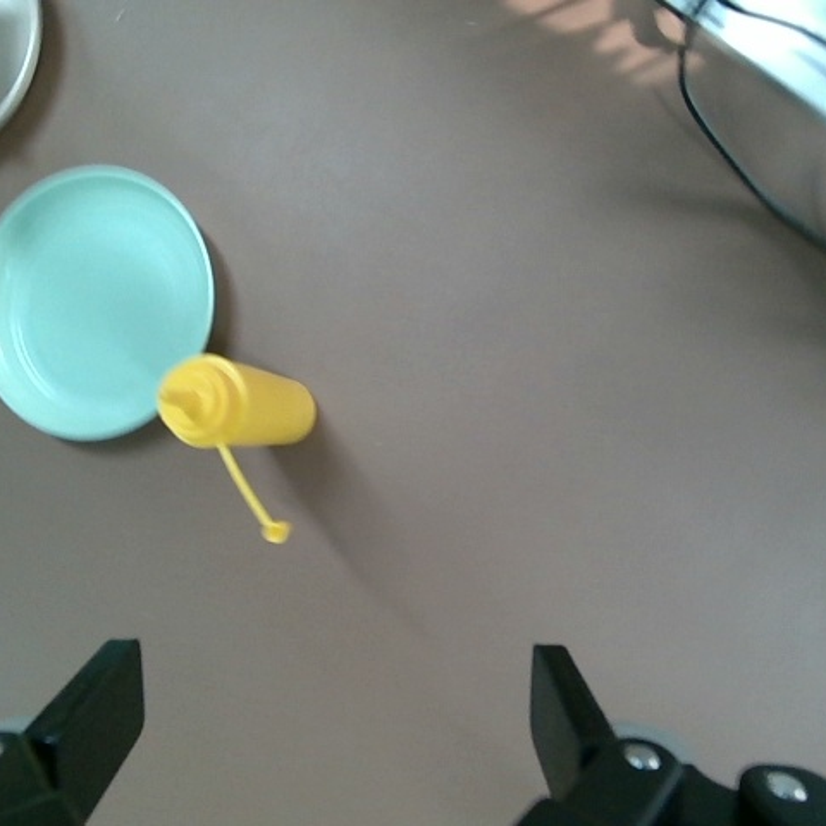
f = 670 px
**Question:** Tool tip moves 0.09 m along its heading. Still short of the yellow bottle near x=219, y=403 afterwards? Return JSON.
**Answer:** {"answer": true}

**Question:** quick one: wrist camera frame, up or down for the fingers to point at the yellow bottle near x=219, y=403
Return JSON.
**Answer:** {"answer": "up"}

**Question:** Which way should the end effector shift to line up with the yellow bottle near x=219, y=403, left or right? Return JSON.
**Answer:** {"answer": "left"}

